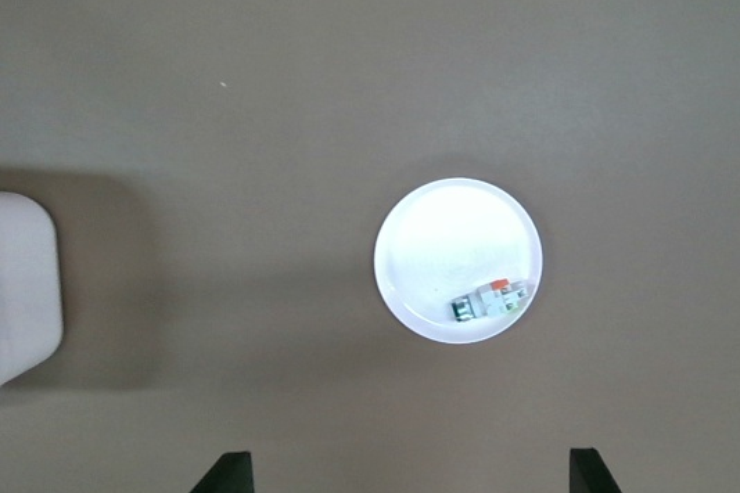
What's the depth of the white plate at pixel x=457, y=234 in this frame? (in mm) 600
What's the as-the-crow-flies distance from the white container at pixel x=29, y=252 to the white plate at pixel x=457, y=234? (in mm) 445
Would a ruler show the white plate at pixel x=457, y=234 as wider than 400 mm? Reply YES or NO. NO
